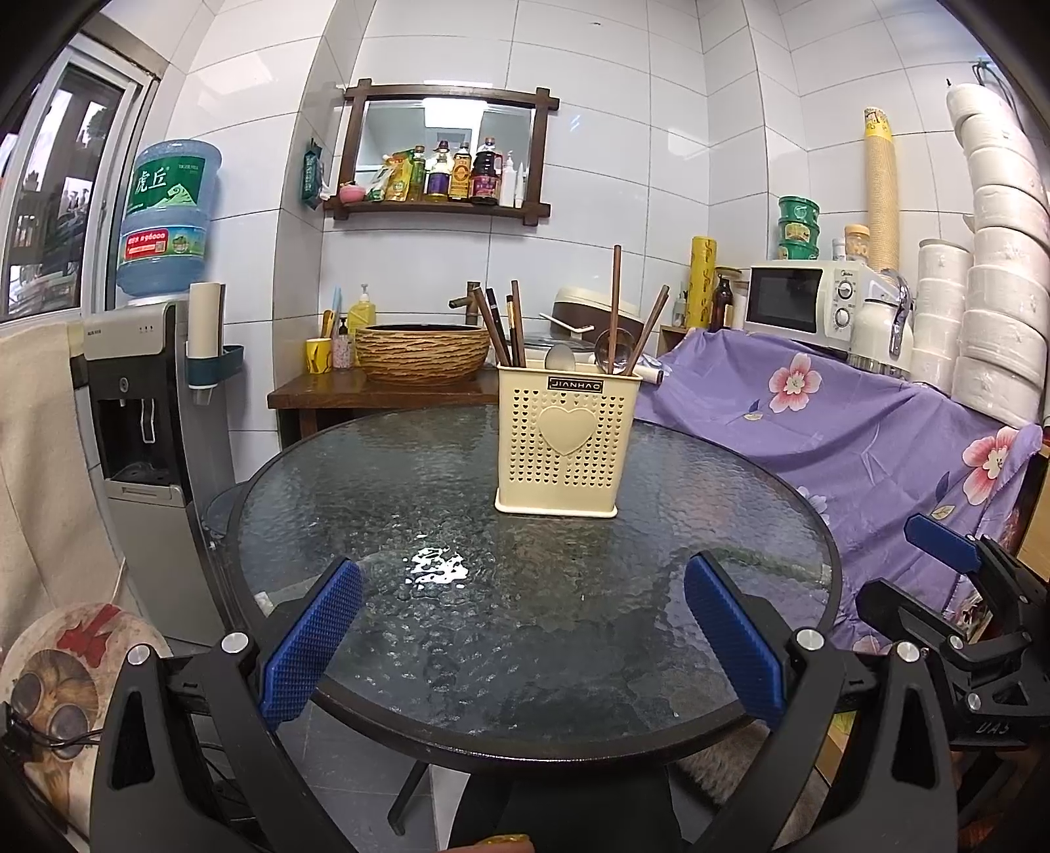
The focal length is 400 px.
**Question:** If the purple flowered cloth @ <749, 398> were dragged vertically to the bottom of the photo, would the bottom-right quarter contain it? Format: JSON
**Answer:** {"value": "yes"}

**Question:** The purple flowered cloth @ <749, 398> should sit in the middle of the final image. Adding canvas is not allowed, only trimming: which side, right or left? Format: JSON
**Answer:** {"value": "left"}

